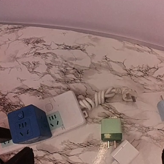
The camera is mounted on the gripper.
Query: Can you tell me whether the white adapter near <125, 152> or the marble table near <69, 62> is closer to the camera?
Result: the white adapter
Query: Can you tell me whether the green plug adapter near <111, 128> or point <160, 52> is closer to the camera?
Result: the green plug adapter near <111, 128>
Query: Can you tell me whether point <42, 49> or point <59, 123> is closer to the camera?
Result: point <59, 123>
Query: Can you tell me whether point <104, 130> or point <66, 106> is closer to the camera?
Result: point <104, 130>
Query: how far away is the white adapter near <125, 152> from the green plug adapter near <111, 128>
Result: about 5.6 cm
